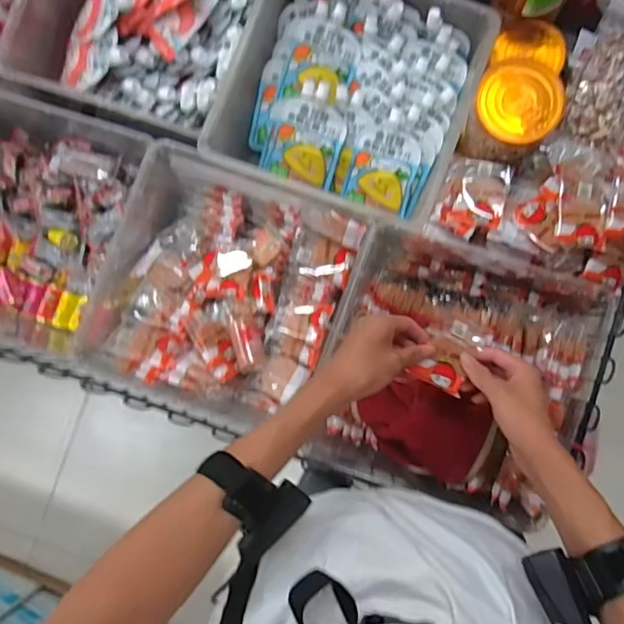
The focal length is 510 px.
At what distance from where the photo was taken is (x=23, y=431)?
1635 millimetres

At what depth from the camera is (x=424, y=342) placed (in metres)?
0.54

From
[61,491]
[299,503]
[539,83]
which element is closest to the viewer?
[299,503]

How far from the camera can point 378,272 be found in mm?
674

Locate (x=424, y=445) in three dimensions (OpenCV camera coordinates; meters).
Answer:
(0.136, 0.159, 0.597)

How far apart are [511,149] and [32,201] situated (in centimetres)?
68.0

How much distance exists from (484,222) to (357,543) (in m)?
0.37

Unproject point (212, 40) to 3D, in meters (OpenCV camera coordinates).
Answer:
(-0.136, -0.382, 0.732)

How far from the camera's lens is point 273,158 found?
730 millimetres

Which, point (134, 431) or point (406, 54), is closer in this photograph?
point (406, 54)

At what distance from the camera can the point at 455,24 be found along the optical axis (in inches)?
25.07

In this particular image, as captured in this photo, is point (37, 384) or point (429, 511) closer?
point (429, 511)

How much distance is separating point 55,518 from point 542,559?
152.1cm

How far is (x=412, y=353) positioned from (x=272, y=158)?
1.222ft

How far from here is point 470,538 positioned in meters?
0.47

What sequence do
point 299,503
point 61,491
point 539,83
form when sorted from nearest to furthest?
point 299,503 < point 539,83 < point 61,491

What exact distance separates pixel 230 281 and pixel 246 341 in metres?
0.09

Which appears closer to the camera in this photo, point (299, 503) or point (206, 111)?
point (299, 503)

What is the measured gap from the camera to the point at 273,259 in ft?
2.31

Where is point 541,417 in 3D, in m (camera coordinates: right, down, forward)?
(0.215, 0.098, 0.457)

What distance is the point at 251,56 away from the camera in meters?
0.68

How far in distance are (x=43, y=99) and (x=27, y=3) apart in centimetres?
12.4

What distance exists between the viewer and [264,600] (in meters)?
0.43
